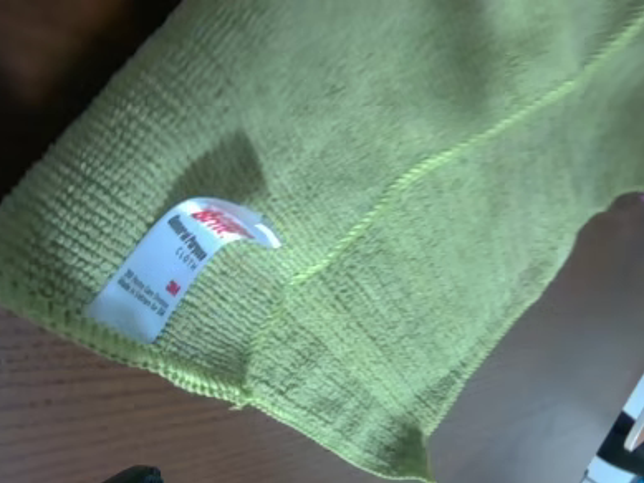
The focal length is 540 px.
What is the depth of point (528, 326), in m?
0.338
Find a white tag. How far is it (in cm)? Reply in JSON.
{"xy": [206, 222], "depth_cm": 10.7}
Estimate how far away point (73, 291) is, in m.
0.094
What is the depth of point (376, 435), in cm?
23.6
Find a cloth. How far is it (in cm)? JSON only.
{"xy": [426, 129], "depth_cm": 14.7}
